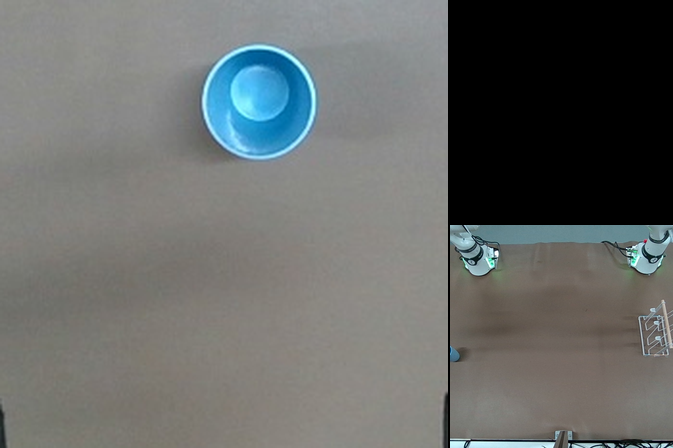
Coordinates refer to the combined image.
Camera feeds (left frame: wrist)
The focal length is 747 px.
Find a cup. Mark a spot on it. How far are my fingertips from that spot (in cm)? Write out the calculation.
Where the fingertips would meet: at (224, 408), depth ≈ 16.4 cm
Cup: at (260, 104), depth ≈ 60.8 cm
Ahead = object depth − fingertip depth = 60.8 − 16.4 = 44.4 cm
Right of the fingertips ≈ 0.0 cm
Down from the fingertips ≈ -8.6 cm
Total distance = √(ahead² + right² + down²) = √(44.4² + 0.0² + (-8.6)²) = 45.2 cm
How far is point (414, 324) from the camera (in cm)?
63.8
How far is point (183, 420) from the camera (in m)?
0.652
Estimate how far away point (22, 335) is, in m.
0.642
